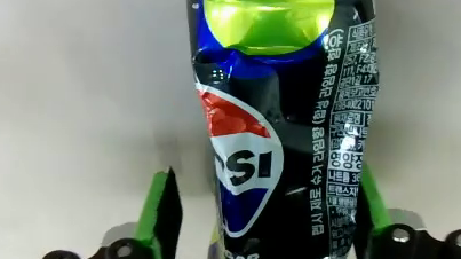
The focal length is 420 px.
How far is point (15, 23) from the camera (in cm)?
14.6
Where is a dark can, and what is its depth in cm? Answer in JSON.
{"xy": [283, 31], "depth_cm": 9.8}
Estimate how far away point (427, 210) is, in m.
0.170
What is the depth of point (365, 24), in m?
0.103
